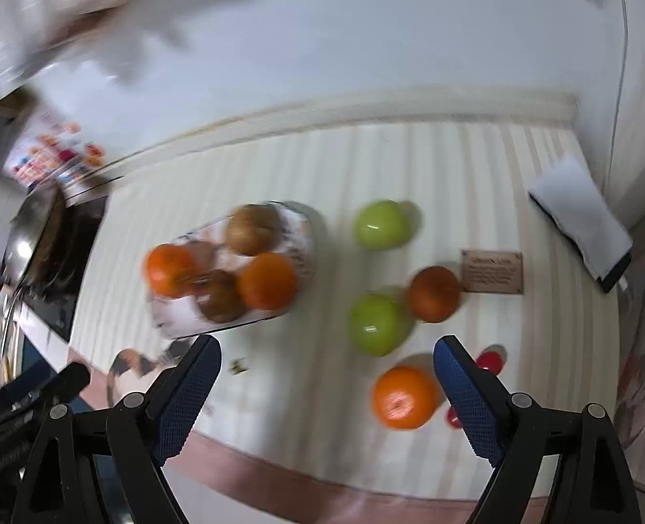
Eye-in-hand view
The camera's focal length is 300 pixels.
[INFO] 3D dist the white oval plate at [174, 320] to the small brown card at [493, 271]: 421 mm
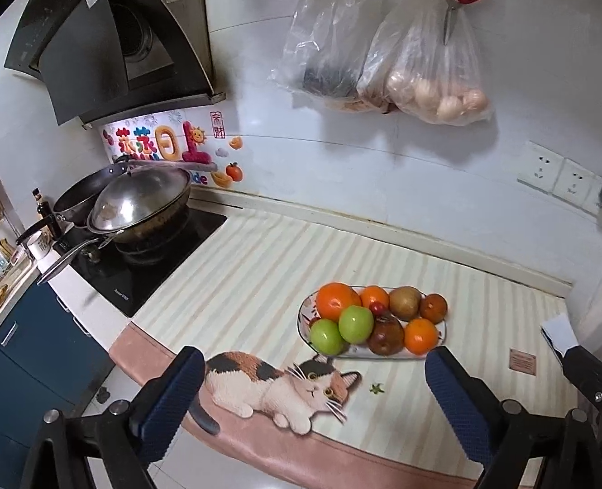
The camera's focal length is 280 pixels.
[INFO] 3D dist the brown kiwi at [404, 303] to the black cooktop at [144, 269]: 633 mm
